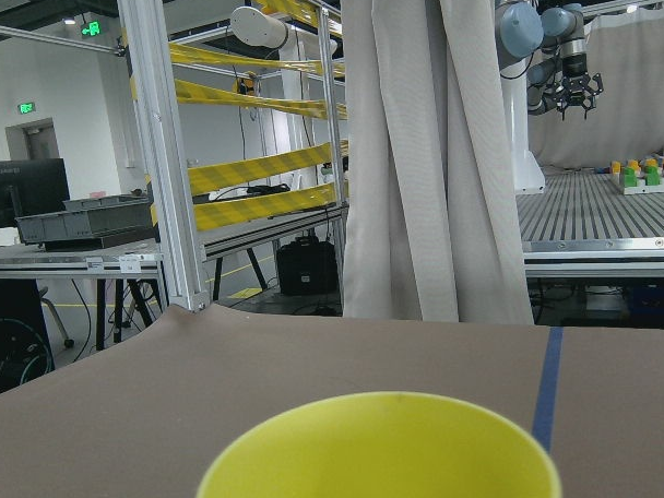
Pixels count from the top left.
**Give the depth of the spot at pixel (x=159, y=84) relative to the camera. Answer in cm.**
54.0 cm

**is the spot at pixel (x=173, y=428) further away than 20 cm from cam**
Yes

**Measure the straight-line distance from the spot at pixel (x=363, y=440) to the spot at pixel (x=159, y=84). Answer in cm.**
49.1 cm

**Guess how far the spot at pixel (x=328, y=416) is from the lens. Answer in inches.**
5.8 in

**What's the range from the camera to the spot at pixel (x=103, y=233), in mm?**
1714 mm

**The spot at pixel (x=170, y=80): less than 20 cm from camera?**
No

